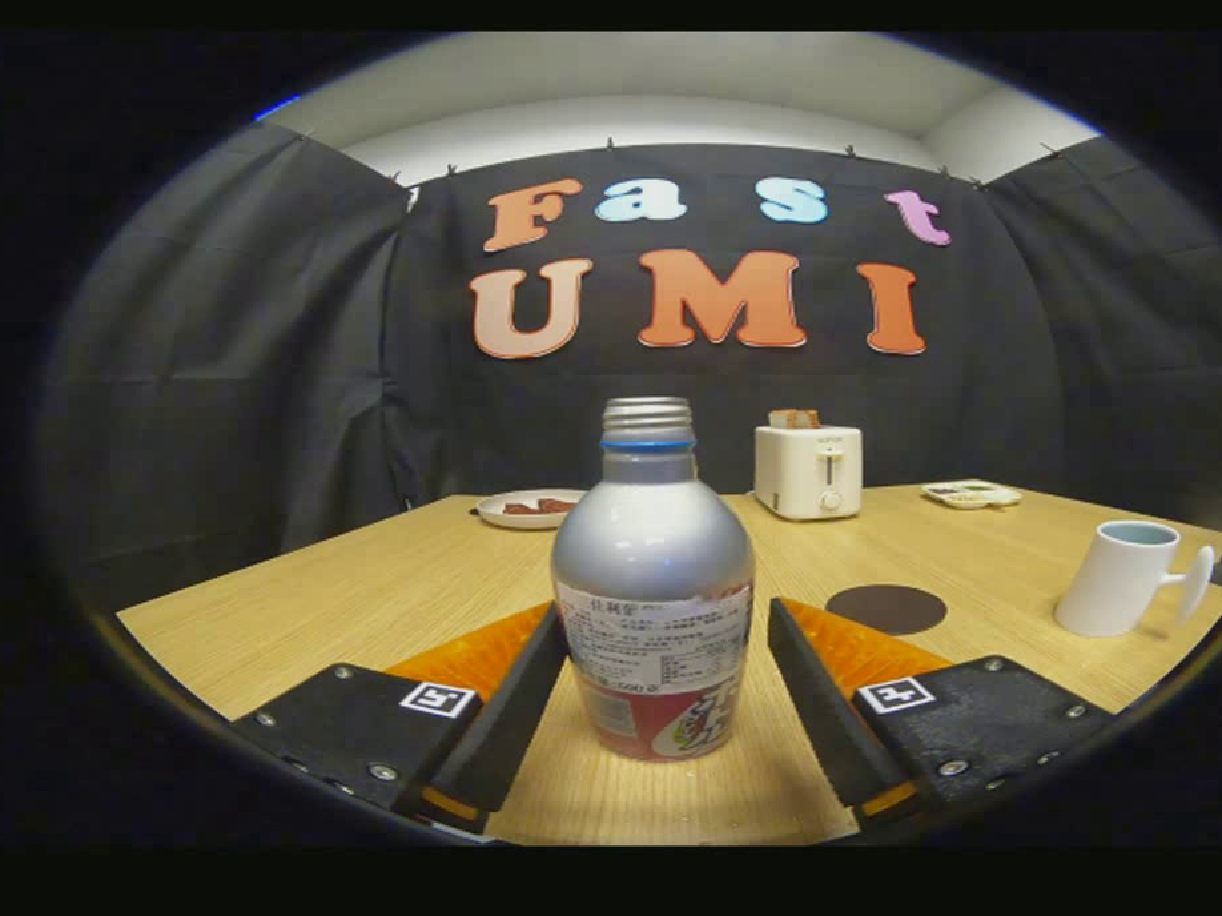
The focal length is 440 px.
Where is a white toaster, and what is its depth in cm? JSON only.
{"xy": [806, 457], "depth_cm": 56.1}
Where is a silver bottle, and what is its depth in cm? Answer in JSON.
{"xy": [651, 563], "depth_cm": 12.0}
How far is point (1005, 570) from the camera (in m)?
0.306
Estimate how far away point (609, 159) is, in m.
0.866
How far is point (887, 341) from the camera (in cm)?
85.9
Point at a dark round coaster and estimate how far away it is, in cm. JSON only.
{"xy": [900, 610], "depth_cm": 28.1}
